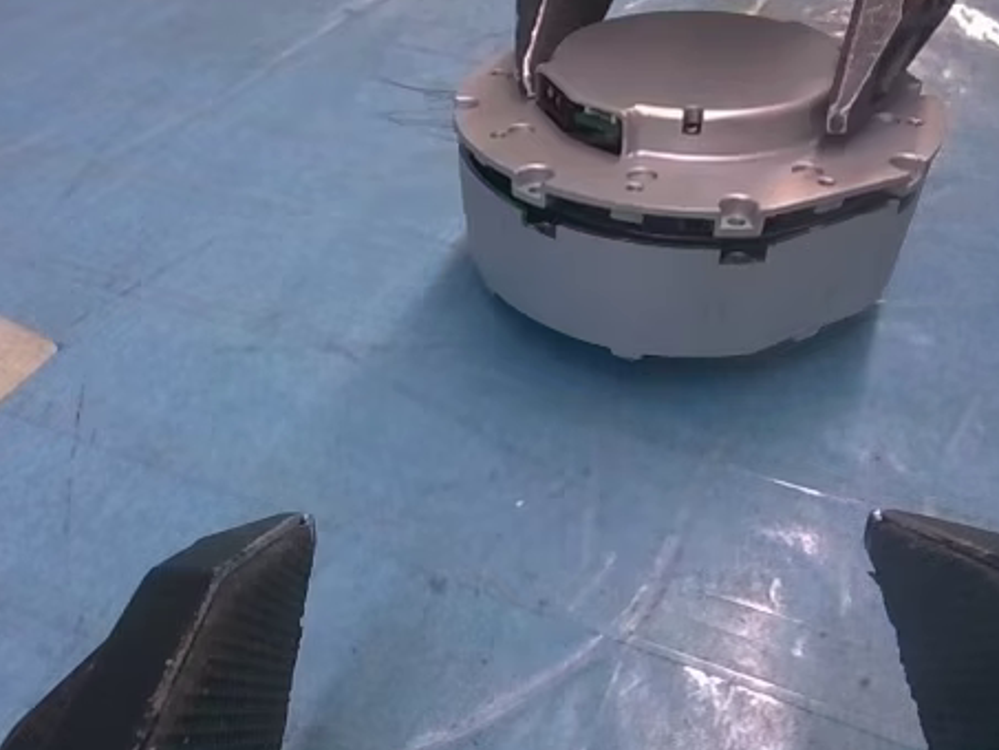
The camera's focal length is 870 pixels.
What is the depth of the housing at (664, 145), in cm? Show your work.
True span: about 8.5 cm
Edge pixels: (459, 145), (940, 145)
Apparent span = 940 - 459 = 481 px
Depth = focal length * true span / apparent span = 870 * 8.5 / 481 = 15.4 cm
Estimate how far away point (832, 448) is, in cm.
16.1
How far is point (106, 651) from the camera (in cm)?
7.0
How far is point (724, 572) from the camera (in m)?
0.145
